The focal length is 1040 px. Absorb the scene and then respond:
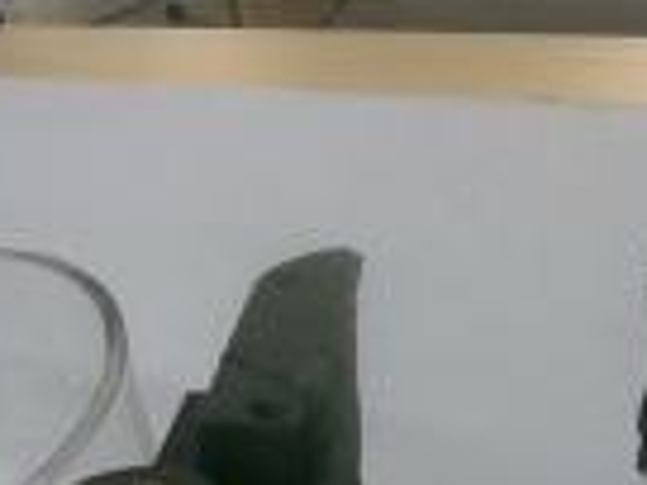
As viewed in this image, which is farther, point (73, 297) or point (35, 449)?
point (35, 449)

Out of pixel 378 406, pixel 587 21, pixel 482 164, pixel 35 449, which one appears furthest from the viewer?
pixel 587 21

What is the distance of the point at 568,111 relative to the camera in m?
0.36

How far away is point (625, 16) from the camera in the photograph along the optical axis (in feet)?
6.56

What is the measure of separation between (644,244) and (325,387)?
9.13 inches

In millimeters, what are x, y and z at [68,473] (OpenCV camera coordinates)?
(-31, 28, 128)

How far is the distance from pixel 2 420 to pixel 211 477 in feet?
0.41

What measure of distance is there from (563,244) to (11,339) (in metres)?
0.17

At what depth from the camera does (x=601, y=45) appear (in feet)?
1.46

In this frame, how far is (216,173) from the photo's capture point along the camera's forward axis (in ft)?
1.19

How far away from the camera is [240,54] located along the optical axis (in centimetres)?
49.2

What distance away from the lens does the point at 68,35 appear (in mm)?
547

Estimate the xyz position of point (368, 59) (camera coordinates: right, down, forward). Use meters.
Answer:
(0.021, -0.082, 0.468)

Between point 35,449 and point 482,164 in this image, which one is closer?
point 35,449

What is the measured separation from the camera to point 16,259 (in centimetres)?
17.5

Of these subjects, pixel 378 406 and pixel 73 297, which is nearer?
pixel 73 297

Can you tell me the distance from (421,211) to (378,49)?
16.8cm

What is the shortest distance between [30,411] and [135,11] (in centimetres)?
226.7

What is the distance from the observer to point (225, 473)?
7.5 cm

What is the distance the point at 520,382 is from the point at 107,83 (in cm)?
25.3

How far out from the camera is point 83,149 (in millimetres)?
394

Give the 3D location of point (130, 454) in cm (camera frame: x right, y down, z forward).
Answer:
(-2.8, 3.1, 15.3)

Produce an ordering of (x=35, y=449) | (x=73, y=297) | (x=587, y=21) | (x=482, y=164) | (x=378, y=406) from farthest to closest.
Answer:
(x=587, y=21) → (x=482, y=164) → (x=378, y=406) → (x=35, y=449) → (x=73, y=297)
